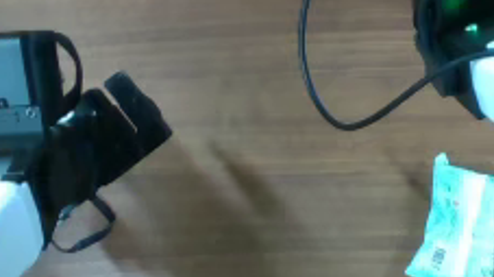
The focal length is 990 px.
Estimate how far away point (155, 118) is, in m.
0.806
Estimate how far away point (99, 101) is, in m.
0.785
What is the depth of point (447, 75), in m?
0.739
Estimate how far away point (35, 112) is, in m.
0.666
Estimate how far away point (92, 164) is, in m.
0.762
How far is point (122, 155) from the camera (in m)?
0.793
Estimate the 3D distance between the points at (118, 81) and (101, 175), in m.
0.079
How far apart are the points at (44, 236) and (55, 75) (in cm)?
13.2
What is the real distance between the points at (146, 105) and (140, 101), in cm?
0.6
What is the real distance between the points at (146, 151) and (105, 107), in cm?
4.7
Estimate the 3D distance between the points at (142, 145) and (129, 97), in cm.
4.1
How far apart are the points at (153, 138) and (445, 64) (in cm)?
24.6
